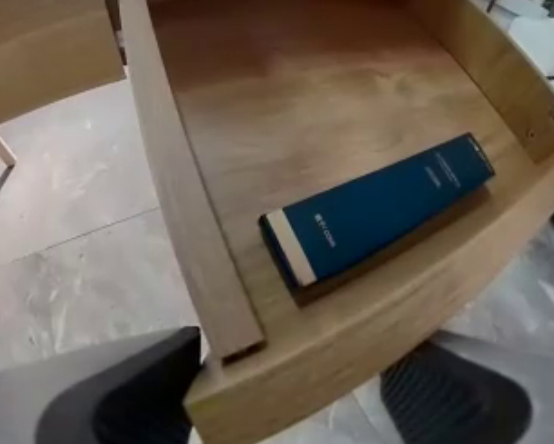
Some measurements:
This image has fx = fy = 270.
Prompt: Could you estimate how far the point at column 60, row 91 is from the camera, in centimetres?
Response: 18.0 centimetres

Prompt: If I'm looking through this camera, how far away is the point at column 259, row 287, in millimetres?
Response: 143 millimetres

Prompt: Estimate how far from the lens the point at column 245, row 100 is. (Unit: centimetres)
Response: 17.8 centimetres

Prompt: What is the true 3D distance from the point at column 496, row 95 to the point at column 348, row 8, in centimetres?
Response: 18.9 centimetres

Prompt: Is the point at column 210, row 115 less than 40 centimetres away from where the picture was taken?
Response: Yes

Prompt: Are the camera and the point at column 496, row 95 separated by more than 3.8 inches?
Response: Yes

